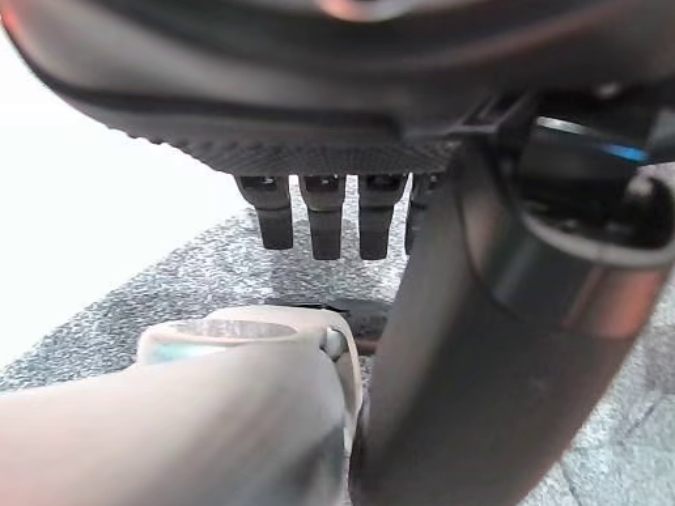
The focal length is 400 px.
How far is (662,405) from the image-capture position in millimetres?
505

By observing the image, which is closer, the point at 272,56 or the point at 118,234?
the point at 272,56

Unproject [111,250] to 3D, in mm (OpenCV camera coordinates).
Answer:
(-265, -2, 471)

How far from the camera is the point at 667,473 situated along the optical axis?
49.3 centimetres

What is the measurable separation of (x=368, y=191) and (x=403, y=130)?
84 mm

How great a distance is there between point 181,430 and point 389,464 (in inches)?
1.62

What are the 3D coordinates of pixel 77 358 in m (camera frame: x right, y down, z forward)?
(-0.296, 0.121, 0.449)

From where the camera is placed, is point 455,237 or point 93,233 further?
point 93,233

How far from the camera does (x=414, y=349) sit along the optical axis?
0.066 m

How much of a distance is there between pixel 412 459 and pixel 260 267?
1.389 feet

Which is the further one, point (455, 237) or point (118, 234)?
point (118, 234)

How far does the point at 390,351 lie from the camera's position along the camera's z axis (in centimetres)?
7.7

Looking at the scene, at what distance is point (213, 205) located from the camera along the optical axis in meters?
0.491

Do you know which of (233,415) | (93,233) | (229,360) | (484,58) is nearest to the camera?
(484,58)

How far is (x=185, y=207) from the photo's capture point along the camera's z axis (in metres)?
0.488

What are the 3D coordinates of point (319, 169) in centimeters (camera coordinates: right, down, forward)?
(-0.4, -1.8, 8.8)

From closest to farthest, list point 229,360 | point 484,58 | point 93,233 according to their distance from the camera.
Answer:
point 484,58
point 229,360
point 93,233

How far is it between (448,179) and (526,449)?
47 mm

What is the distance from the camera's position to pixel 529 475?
0.069 meters

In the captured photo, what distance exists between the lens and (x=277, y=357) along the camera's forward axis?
116 mm

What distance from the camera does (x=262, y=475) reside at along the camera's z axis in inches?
2.63

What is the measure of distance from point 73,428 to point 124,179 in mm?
492

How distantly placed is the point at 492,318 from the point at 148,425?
0.190 ft
